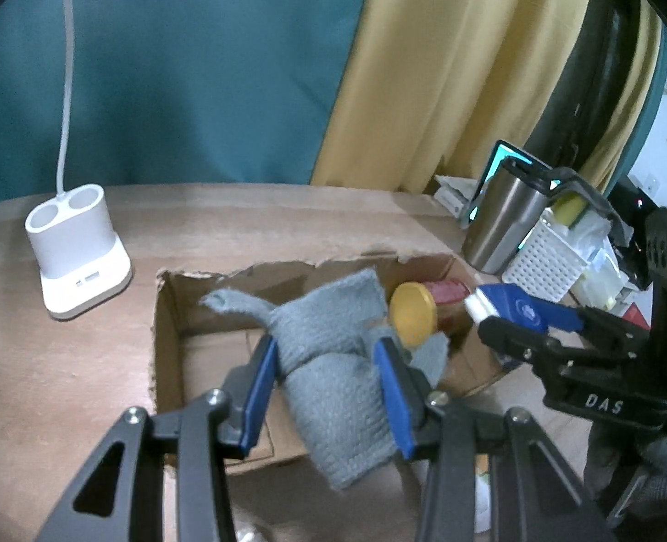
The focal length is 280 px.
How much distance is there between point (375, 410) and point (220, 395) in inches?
2.29

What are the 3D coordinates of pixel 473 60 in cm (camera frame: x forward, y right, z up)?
(33.4, 24.1, 35.5)

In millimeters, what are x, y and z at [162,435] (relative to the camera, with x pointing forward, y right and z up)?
(61, -49, -48)

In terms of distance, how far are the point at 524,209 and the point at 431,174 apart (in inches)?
10.04

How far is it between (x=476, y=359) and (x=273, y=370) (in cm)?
21.1

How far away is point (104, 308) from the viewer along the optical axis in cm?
19.0

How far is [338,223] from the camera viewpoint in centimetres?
38.0

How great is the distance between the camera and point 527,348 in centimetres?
11.9

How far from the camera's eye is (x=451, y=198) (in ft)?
1.61

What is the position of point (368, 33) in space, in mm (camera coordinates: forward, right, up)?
(260, 48, 300)

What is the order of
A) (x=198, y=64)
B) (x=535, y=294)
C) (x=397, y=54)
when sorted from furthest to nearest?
1. (x=535, y=294)
2. (x=397, y=54)
3. (x=198, y=64)

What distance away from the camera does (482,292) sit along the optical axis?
15.9 cm

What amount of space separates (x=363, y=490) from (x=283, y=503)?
0.183ft

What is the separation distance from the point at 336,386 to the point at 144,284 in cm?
22.0

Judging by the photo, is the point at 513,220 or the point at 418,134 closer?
the point at 513,220

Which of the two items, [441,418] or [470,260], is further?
[470,260]

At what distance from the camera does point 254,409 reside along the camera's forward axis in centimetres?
7.5

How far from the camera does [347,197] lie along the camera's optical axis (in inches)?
17.38

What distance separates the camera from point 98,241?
0.20 m

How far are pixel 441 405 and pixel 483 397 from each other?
20.8 centimetres

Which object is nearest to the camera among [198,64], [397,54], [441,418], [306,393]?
[441,418]

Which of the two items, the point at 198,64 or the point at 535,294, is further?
the point at 535,294

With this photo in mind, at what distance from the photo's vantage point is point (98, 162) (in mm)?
278
